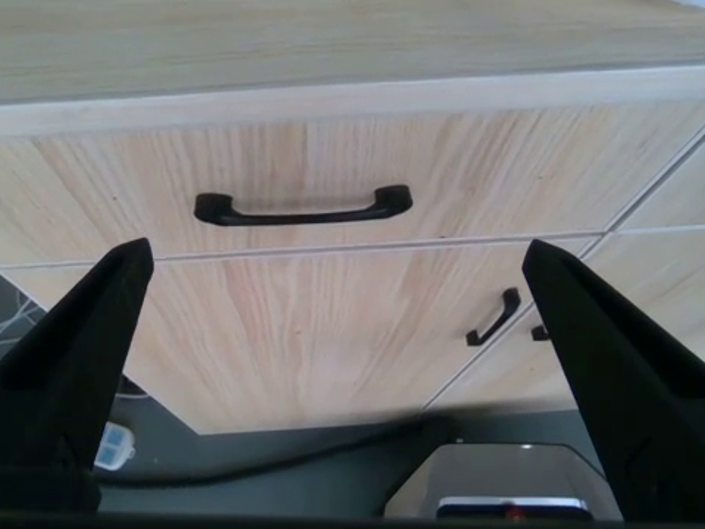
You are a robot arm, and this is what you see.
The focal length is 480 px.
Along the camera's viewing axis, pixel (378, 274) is 39.7 centimetres out.
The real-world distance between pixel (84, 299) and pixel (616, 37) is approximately 25.7 centimetres.
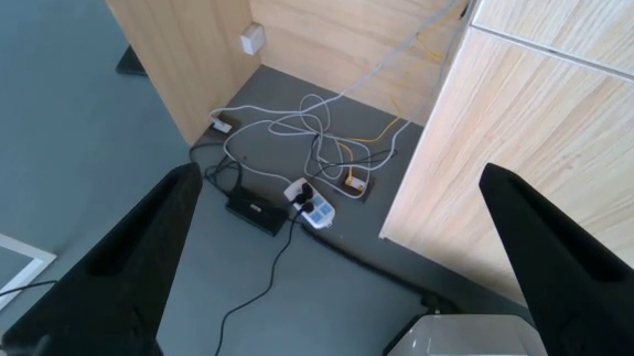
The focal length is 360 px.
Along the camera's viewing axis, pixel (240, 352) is 91.5 centimetres out.
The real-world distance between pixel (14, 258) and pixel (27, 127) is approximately 46.0 centimetres.
